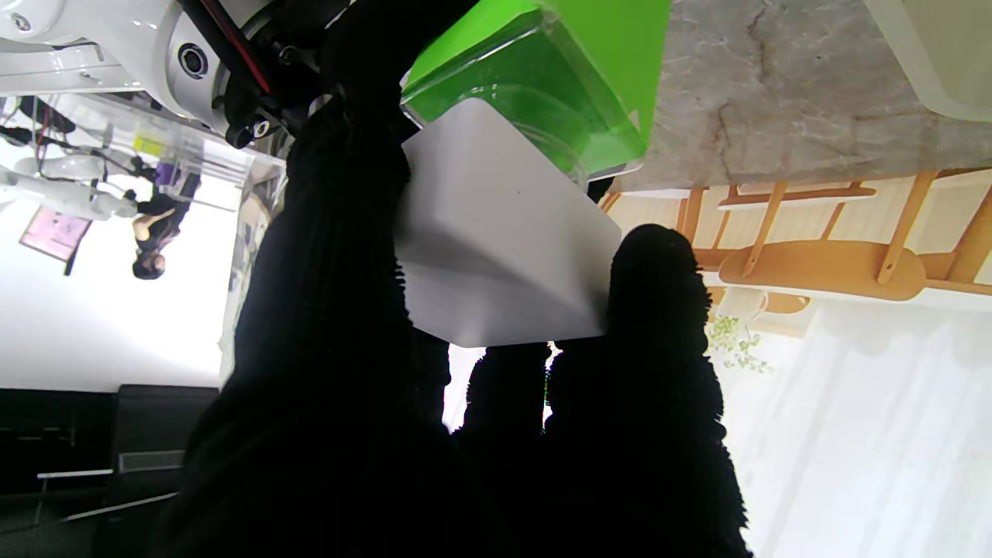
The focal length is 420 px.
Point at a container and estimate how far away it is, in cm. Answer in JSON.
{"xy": [542, 77], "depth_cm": 12.1}
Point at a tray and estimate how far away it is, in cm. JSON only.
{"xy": [937, 54], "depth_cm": 19.6}
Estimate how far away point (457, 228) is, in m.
0.077
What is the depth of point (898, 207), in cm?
38.4
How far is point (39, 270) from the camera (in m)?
2.760
